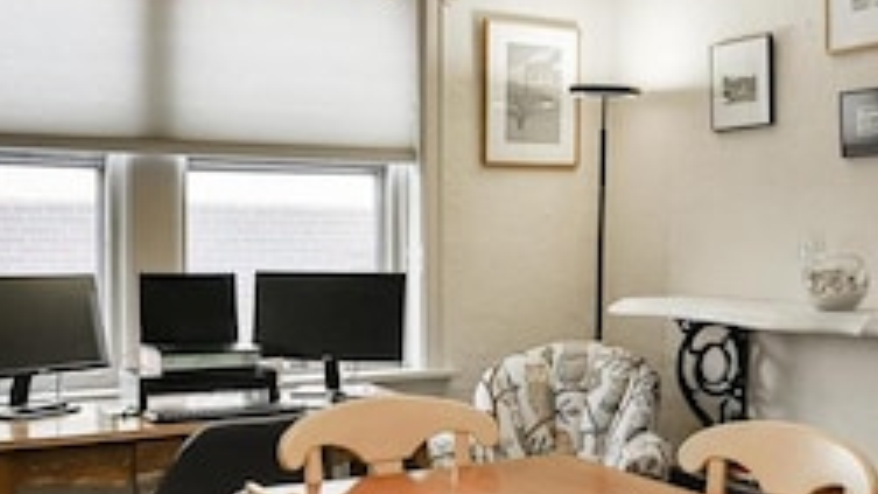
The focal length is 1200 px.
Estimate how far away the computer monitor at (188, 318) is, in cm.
370.1
